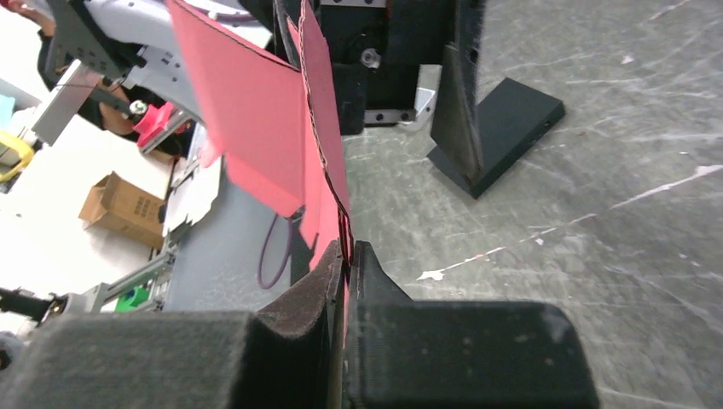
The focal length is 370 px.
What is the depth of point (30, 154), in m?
2.47
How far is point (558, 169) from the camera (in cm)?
43.8
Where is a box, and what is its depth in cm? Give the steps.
Pixel: (121, 209)
Endpoints: (119, 233), (135, 187)
Span in the image = √((135 - 119)² + (233 - 187)²) = 49 px
Actual span ≈ 34.6 cm
Distance = focal length × actual span / span in the image = 370 × 34.6 / 49 = 261.3 cm
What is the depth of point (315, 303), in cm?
8.2
